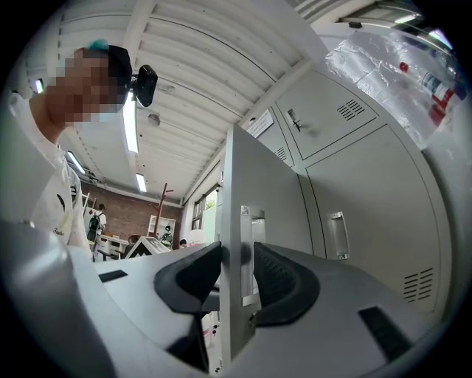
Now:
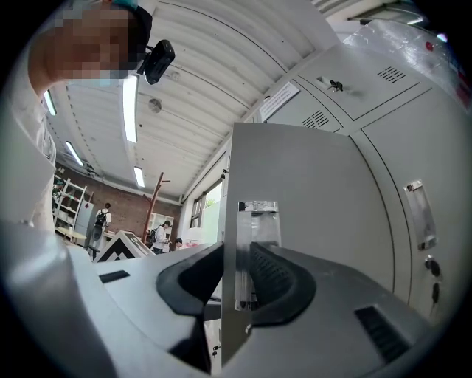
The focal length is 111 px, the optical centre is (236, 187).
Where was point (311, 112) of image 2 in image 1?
[277, 147]
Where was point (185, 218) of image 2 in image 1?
[186, 220]
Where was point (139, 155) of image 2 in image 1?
[139, 162]
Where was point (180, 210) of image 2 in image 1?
[181, 212]
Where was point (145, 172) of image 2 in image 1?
[147, 178]
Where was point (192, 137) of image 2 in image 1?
[190, 145]
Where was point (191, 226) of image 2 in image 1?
[192, 227]
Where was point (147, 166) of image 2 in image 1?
[149, 172]
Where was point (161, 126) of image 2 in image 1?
[160, 136]
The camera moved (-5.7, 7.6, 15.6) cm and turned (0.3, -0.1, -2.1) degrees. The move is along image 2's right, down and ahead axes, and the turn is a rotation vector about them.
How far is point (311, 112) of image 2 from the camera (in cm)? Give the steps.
In image 1: (277, 147)
Lens distortion: too large to triangulate
Depth: about 26.2 cm
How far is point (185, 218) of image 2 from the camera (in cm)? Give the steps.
In image 1: (186, 220)
Lens distortion: small
With the camera's turn undone = (186, 220) rotated by (-0.3, 0.1, 2.1) degrees = (185, 219)
Disparity in y = 219 - 218 = 1 px, too small to triangulate
Depth: about 366.4 cm
